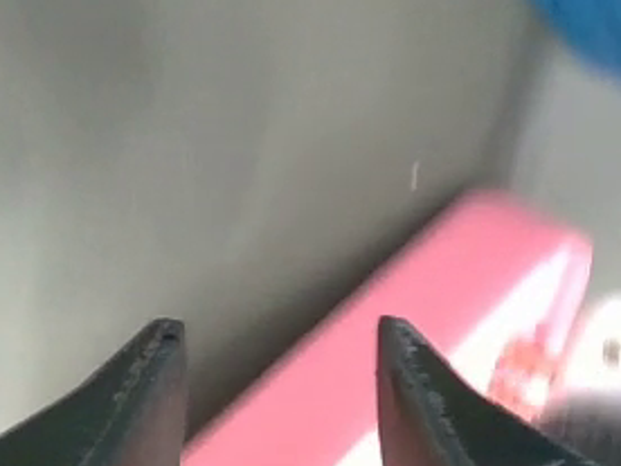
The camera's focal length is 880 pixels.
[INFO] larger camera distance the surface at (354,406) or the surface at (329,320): the surface at (329,320)
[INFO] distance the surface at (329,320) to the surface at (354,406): 0.037 m
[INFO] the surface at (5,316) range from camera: 0.177 m
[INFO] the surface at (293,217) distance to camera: 0.204 m
